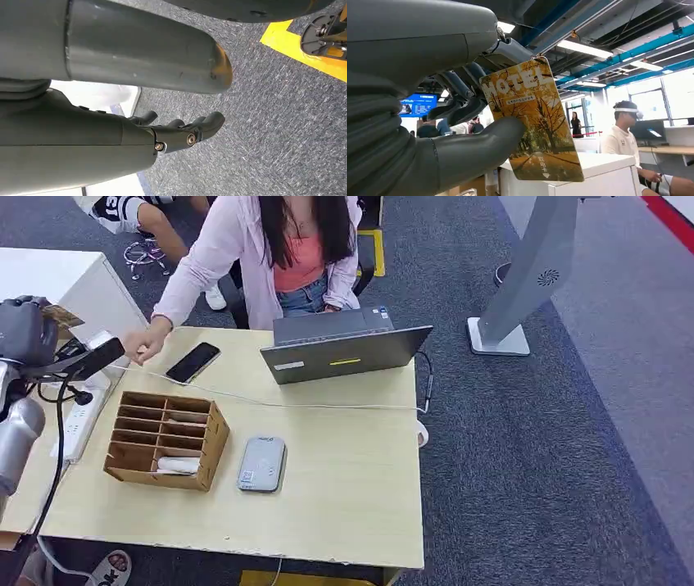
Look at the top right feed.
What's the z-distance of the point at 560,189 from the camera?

27.1 cm

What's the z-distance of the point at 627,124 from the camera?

180.3 cm

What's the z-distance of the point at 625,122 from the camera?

180.3 cm

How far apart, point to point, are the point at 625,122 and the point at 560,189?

183.7 cm

